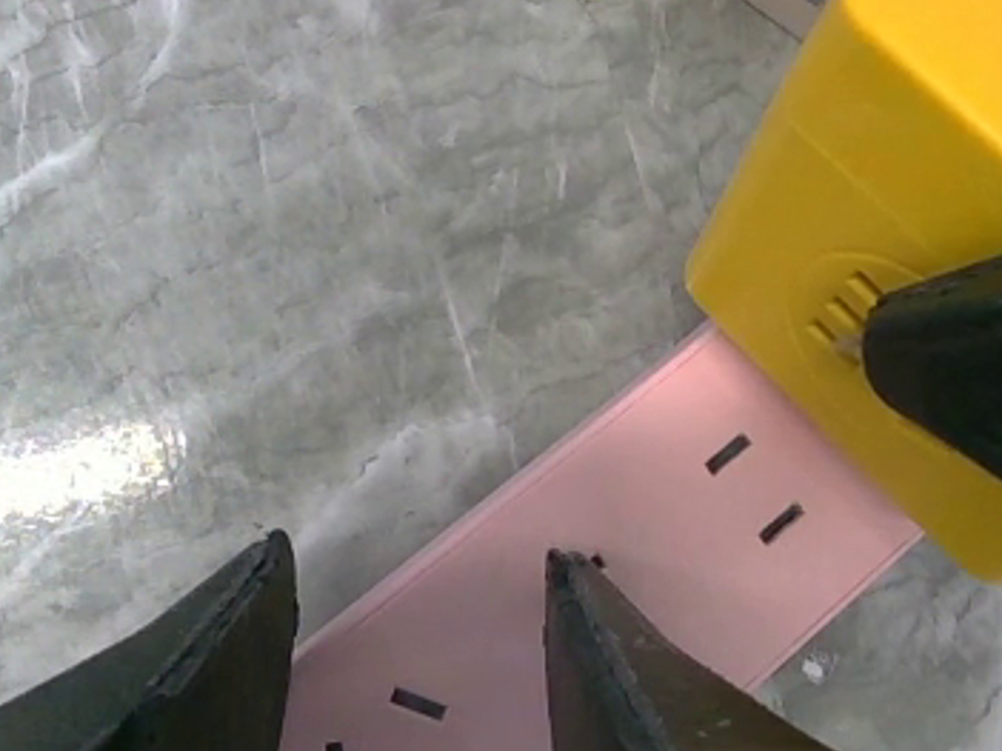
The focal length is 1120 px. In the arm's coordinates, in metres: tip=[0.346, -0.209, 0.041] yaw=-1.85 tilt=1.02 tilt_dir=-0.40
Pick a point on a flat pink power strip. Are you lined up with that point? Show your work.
Flat pink power strip: at (466, 746)
Spot straight below the gripper: (412, 571)
Error right in the image ~ 0.008 m
Error up in the image ~ -0.024 m
Image right, in the arm's axes = (cos(yaw), sin(yaw)) = (cos(-1.85), sin(-1.85)) = (-0.276, -0.961)
Image up, in the arm's axes = (-sin(yaw), cos(yaw)) = (0.961, -0.276)
Move = error right * image right + error up * image up = 0.008 * (-0.276, -0.961) + (-0.024) * (0.961, -0.276) = (-0.025, -0.001) m
Target = tip + move = (0.346, -0.209) + (-0.025, -0.001) = (0.321, -0.210) m
Distance to move = sqrt((-0.025)**2 + (-0.001)**2) = 0.025 m
Lined up (within 0.02 m)? 0.025 >= 0.02, so no
